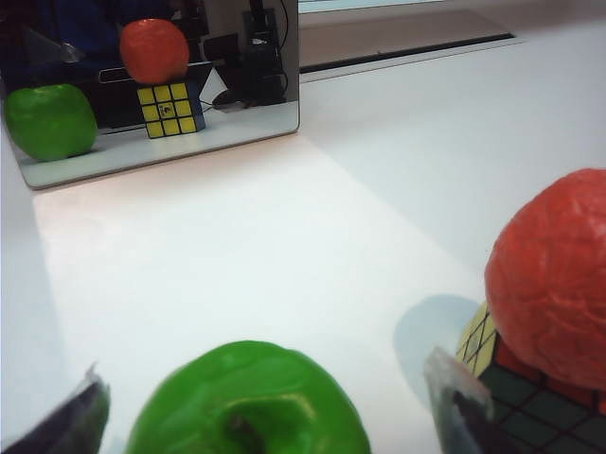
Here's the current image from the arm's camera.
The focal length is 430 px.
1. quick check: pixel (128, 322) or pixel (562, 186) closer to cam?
pixel (562, 186)
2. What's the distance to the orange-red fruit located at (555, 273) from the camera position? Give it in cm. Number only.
13.0
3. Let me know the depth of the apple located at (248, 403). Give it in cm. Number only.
12.5
